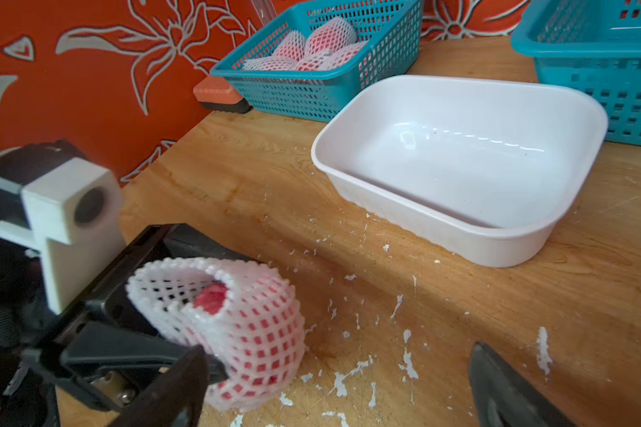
required lateral move for the white tub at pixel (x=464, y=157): right
the white tub forward offset from the gripper tips along the approach axis: 251 mm
